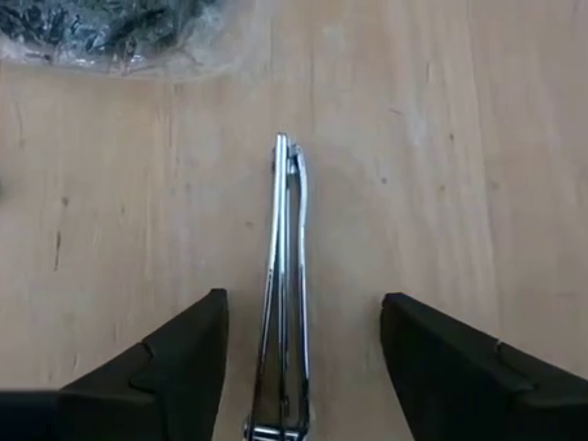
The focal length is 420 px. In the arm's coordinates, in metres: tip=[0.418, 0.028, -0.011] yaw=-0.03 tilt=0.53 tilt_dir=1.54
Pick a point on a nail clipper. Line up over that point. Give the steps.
Nail clipper: pixel (283, 298)
Going straight down, the gripper lands at: (301, 305)
Gap right in the image ≈ -0.006 m
Gap up in the image ≈ 0.002 m
Image right, in the arm's axes = (cos(yaw), sin(yaw)) = (cos(-0.03), sin(-0.03)) = (1.000, -0.030)
Image up, in the arm's axes = (-sin(yaw), cos(yaw)) = (0.030, 1.000)
Move = gap right × image right + gap up × image up = -0.006 × (1.000, -0.030) + 0.002 × (0.030, 1.000) = (-0.006, 0.002) m
New position = tip + move = (0.418, 0.028) + (-0.006, 0.002) = (0.412, 0.030) m
Length of the move = √((-0.006)² + 0.002²) = 0.006 m
Already lined up (within 0.02 m)? 0.006 < 0.02, so yes
